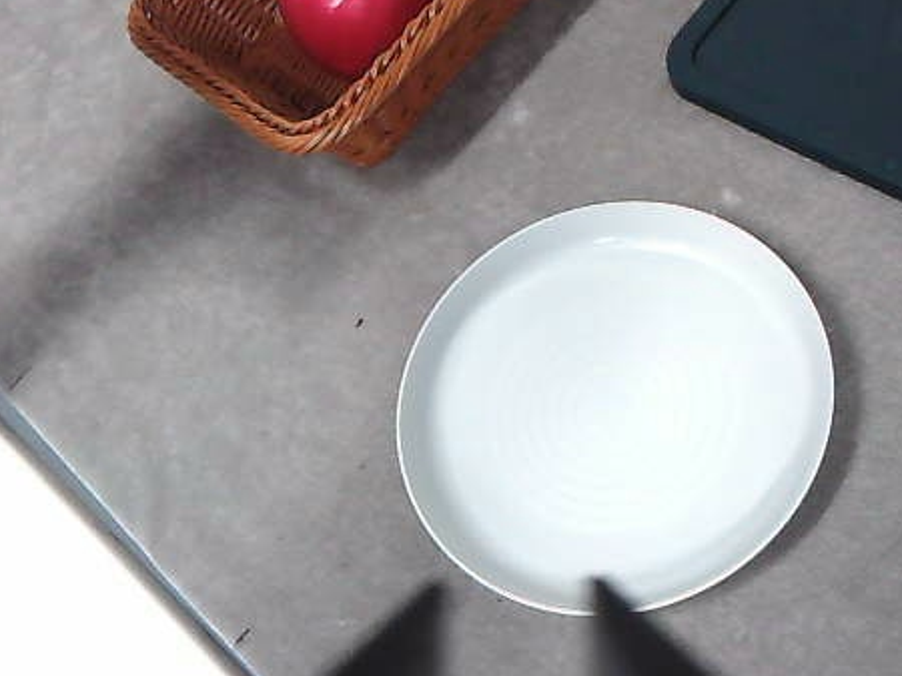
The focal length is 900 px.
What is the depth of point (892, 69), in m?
0.407
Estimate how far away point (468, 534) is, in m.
0.381
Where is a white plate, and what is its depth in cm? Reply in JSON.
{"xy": [614, 392], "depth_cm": 39.1}
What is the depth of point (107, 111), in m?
0.581
